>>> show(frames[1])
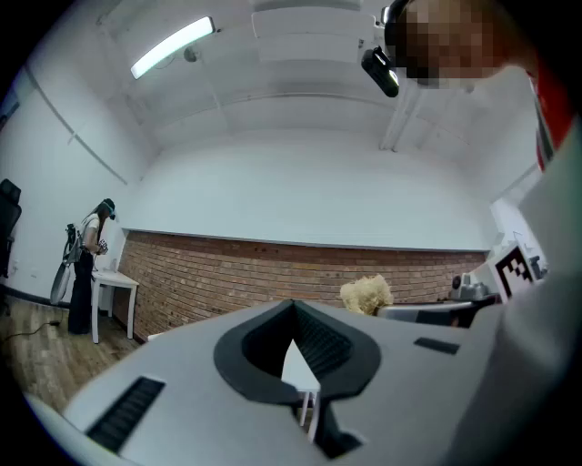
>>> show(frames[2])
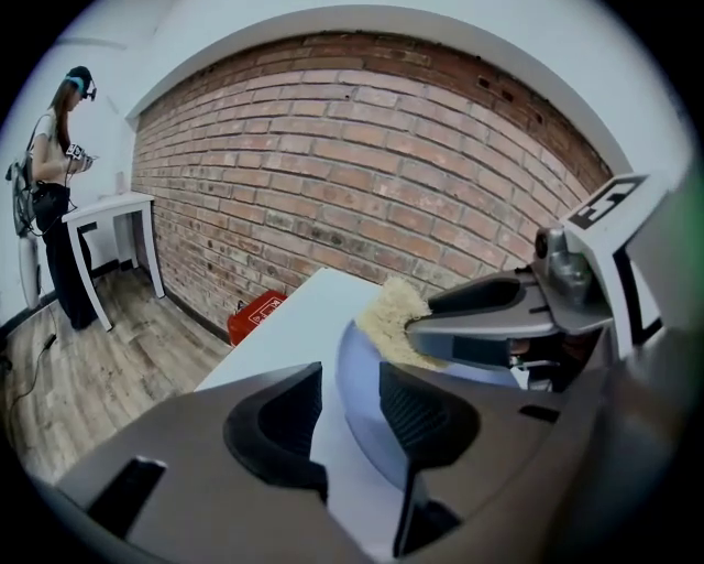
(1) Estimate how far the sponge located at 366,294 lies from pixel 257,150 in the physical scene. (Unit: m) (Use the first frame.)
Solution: 1.84 meters.
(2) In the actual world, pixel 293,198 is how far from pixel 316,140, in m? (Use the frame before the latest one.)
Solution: 0.98 meters.
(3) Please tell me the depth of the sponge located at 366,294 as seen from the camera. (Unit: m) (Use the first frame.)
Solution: 0.13 meters.
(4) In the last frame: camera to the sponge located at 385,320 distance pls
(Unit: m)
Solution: 0.13 meters.
